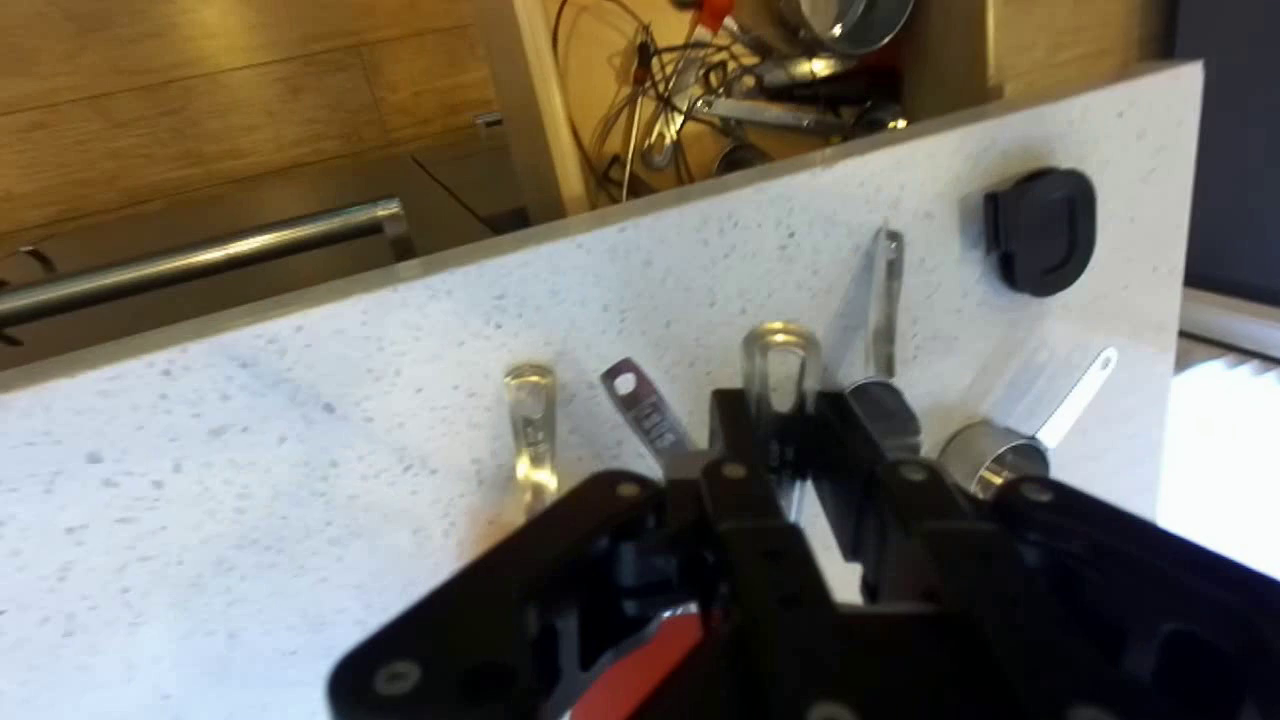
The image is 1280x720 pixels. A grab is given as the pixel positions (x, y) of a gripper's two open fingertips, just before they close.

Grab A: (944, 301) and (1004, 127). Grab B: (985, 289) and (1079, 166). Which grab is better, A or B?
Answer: B

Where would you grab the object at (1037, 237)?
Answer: [[1001, 310], [1060, 143]]

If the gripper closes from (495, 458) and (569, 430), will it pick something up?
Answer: Yes

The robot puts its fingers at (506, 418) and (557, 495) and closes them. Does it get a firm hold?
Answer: No

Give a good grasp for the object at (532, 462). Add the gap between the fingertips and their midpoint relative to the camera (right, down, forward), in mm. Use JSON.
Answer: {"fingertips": [[484, 444], [576, 434]], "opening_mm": 39, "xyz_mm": [-48, 32, 306]}

